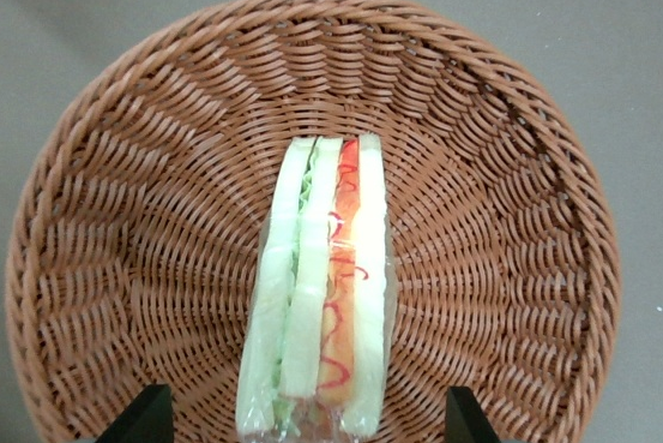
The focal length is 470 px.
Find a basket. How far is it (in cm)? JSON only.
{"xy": [118, 226], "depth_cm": 25.0}
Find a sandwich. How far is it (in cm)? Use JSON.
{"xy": [321, 298], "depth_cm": 17.2}
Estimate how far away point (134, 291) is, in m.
0.259
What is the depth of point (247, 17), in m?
0.210
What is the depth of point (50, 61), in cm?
25.9
